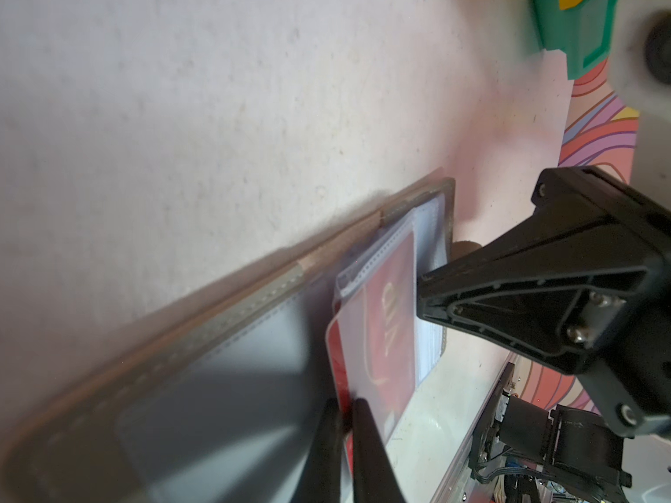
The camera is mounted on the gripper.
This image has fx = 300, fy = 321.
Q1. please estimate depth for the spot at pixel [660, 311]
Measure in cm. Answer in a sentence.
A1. The camera sees the spot at pixel [660, 311] at a depth of 10.5 cm.

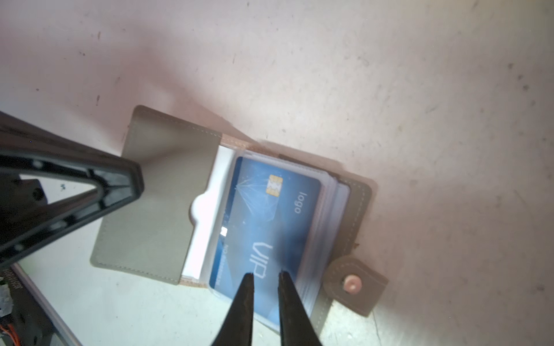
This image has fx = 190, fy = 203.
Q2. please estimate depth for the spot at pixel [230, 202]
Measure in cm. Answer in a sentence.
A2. The camera sees the spot at pixel [230, 202] at a depth of 12.6 cm.

